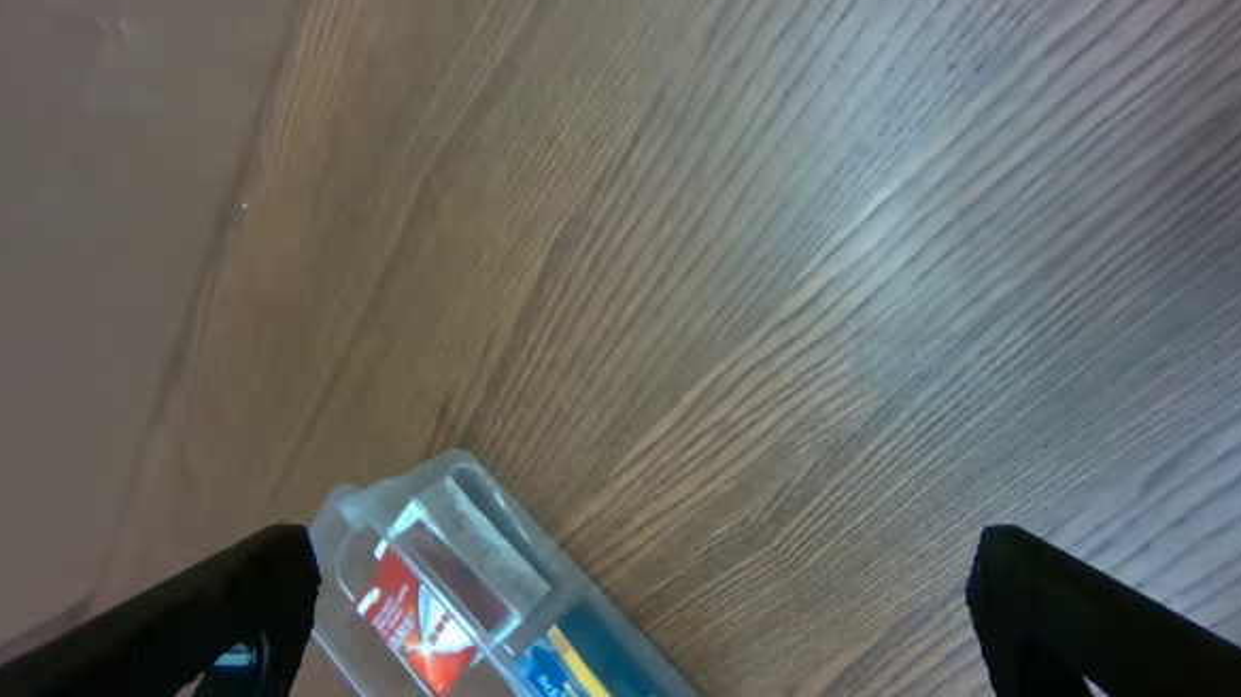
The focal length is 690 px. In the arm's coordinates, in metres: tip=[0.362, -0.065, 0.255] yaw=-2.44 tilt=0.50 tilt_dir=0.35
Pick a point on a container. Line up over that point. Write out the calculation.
Container: pixel (462, 613)
Where the gripper would land: (895, 258)
Offset right in the picture ~ -0.220 m
Offset up in the picture ~ -0.231 m
Picture right, in the arm's axes = (cos(yaw), sin(yaw)) = (cos(-2.44), sin(-2.44)) = (-0.764, -0.645)
Picture up, in the arm's axes = (-sin(yaw), cos(yaw)) = (0.645, -0.764)
Move = offset right * picture right + offset up * picture up = -0.220 * (-0.764, -0.645) + (-0.231) * (0.645, -0.764) = (0.019, 0.318) m
Goal = tip + move = (0.362, -0.065) + (0.019, 0.318) = (0.381, 0.253) m
Length of the move = sqrt(0.019**2 + 0.318**2) = 0.319 m
Lined up before moving (within 0.02 m)? 0.319 >= 0.02, so no
